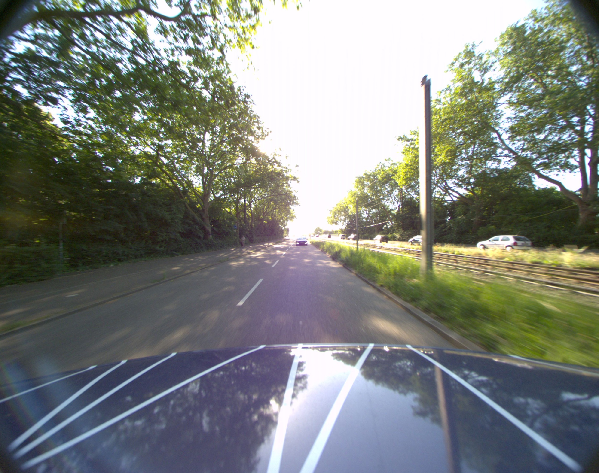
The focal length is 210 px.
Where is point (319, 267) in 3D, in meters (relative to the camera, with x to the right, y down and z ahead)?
(0.98, 1.49, 11.08)

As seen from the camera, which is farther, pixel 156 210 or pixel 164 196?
pixel 164 196

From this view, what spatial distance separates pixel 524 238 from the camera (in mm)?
17286

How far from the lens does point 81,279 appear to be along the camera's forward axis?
28.2 feet

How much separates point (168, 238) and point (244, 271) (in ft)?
32.7

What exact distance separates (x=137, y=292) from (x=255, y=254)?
1423cm

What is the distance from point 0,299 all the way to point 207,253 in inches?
581

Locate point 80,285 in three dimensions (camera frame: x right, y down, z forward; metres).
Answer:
(-7.98, 1.69, 7.64)

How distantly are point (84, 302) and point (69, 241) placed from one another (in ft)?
30.6

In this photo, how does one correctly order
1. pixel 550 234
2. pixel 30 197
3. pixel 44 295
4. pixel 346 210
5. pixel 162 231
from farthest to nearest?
pixel 346 210, pixel 550 234, pixel 162 231, pixel 30 197, pixel 44 295

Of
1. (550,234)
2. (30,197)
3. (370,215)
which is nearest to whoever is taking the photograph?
(30,197)

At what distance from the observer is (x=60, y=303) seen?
5629 millimetres

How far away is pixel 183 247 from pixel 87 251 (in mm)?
10050

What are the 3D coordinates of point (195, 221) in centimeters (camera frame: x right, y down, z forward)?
(-1039, -169, 2076)

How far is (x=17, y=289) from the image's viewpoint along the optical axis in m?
7.04

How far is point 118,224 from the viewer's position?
48.3ft

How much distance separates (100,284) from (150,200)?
27.1 feet

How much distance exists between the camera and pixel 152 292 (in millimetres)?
6970

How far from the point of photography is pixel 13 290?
6853mm

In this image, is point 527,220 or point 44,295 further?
point 527,220

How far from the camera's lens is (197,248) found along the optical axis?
68.7 ft

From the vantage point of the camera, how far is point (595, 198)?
1560 centimetres

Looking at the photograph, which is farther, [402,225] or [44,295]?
[402,225]
